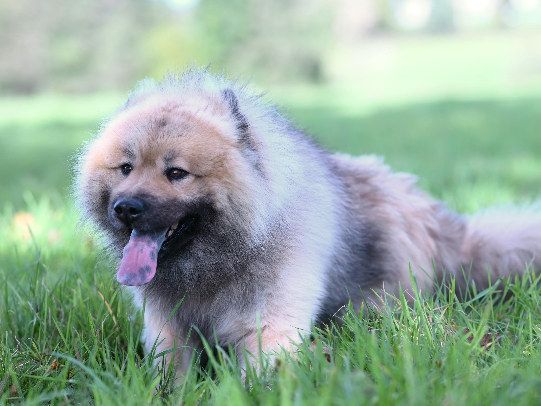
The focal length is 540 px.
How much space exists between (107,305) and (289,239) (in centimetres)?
99

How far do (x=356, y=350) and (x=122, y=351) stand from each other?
106 cm

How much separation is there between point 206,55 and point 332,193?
34.4m

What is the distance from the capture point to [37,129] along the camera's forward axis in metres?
13.0

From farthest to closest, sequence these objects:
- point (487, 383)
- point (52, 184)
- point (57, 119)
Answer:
point (57, 119), point (52, 184), point (487, 383)

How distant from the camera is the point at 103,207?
263cm

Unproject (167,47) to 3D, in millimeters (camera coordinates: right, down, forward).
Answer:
(-6702, -10176, 35615)

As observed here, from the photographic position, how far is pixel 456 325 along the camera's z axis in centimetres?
235

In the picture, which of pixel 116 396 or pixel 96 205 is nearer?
pixel 116 396

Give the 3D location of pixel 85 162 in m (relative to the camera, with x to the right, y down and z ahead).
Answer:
(-0.89, -0.19, 2.65)

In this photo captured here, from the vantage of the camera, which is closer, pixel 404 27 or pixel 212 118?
pixel 212 118

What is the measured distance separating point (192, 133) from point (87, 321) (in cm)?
104

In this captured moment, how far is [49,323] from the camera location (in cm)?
260

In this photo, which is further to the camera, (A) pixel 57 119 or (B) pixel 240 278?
(A) pixel 57 119

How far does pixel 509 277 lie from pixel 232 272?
1.45m

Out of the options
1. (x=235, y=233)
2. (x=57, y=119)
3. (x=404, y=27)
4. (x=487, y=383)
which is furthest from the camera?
(x=404, y=27)

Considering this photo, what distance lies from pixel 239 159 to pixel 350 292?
887 mm

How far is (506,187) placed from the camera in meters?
5.37

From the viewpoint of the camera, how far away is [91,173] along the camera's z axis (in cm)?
259

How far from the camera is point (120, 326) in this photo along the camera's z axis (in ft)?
8.79

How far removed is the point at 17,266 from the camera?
133 inches

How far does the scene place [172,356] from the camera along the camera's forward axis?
2168 millimetres

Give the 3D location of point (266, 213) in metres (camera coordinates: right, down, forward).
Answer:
(-0.02, 0.05, 2.41)
